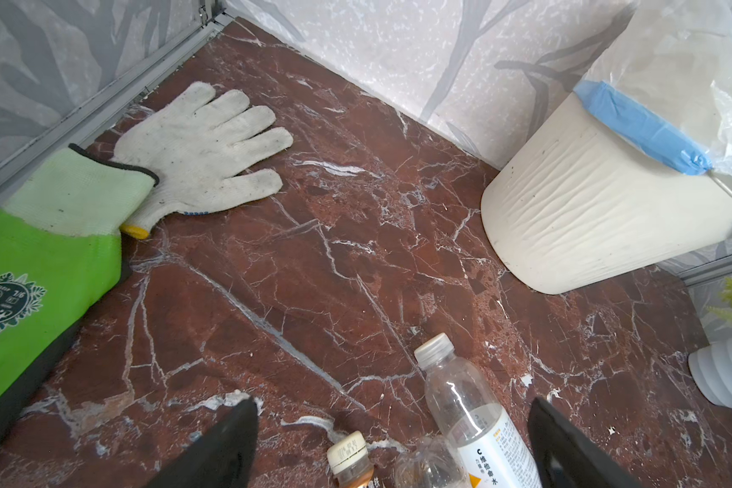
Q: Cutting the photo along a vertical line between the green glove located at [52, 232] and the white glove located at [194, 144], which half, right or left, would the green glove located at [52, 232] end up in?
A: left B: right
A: A
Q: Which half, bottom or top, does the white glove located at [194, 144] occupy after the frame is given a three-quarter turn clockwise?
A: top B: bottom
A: B
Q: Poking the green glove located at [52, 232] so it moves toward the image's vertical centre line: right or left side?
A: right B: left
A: B
